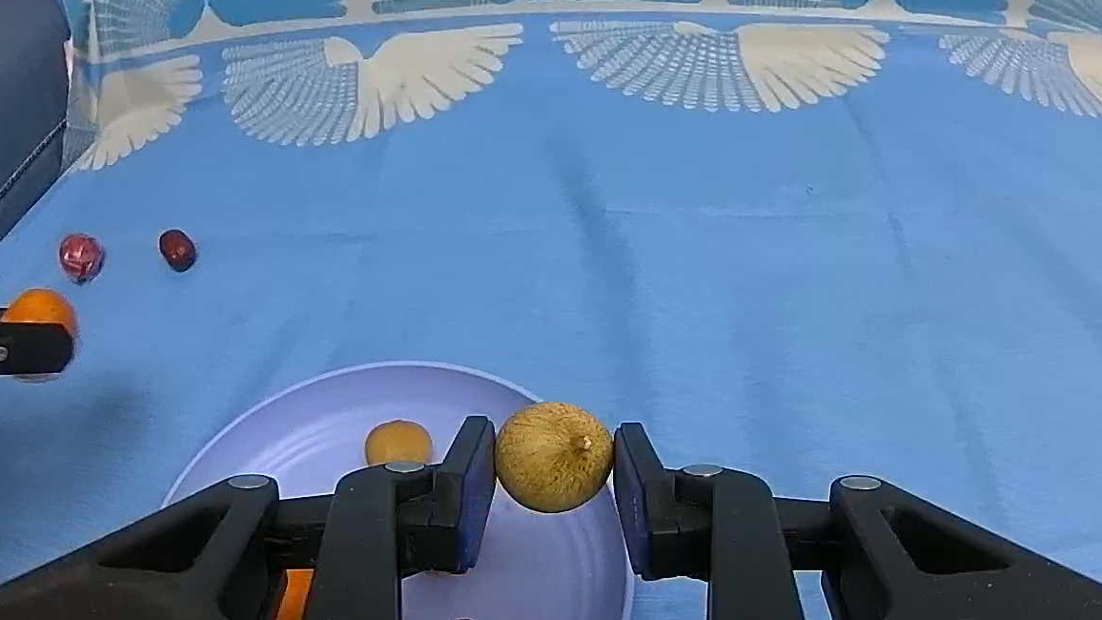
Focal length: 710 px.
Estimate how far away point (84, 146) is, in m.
0.572
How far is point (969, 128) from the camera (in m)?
0.431
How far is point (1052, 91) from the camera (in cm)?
45.7
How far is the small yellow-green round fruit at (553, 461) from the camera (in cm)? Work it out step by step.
True size ≈ 2.1 cm
Endpoints: (553, 403), (553, 512)
Size in the image = 512 - 403 = 109 px
Distance from the camera = focal length · true size / size in the image = 710 · 2.1 / 109 = 13.7 cm
